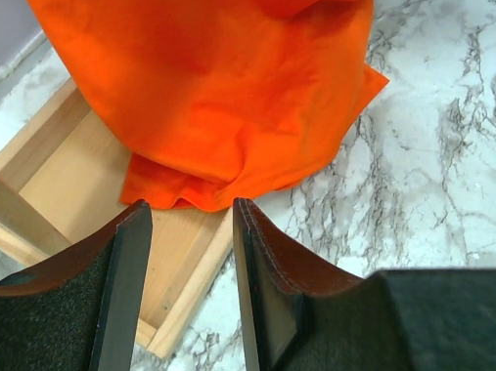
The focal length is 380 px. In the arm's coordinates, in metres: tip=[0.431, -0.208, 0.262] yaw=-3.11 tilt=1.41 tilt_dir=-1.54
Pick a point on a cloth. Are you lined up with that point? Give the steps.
Cloth: at (211, 37)
Spot straight below the gripper: (200, 302)
Error right in the image ≈ 0.012 m
Error up in the image ≈ 0.229 m
Image right, in the arm's axes = (cos(yaw), sin(yaw)) = (cos(-3.11), sin(-3.11)) = (-1.000, -0.032)
Image up, in the arm's axes = (-sin(yaw), cos(yaw)) = (0.032, -1.000)
Move = error right · image right + error up · image up = 0.012 · (-1.000, -0.032) + 0.229 · (0.032, -1.000) = (-0.005, -0.229) m
Goal = tip + move = (0.431, -0.208) + (-0.005, -0.229) = (0.426, -0.437) m
Distance to move = √((-0.005)² + (-0.229)²) = 0.229 m
Lined up (within 0.02 m)? 0.229 ≥ 0.02, so no
